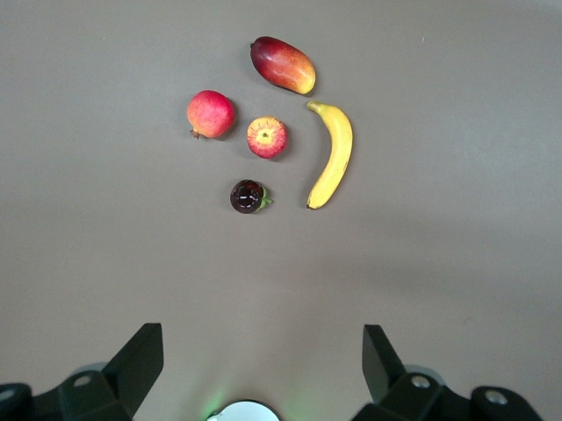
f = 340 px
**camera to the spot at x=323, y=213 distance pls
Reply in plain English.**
0.648 m or so.

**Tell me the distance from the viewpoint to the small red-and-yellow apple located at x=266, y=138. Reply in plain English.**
The small red-and-yellow apple located at x=266, y=138 sits about 0.568 m away.

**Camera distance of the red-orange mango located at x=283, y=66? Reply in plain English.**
0.557 m, roughly.

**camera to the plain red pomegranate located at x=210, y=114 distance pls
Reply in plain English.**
Roughly 0.564 m from the viewpoint.

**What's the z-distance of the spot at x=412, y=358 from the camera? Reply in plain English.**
Estimated at 0.684 m.

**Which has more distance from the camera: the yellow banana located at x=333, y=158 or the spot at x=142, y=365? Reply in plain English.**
The yellow banana located at x=333, y=158 is deeper.

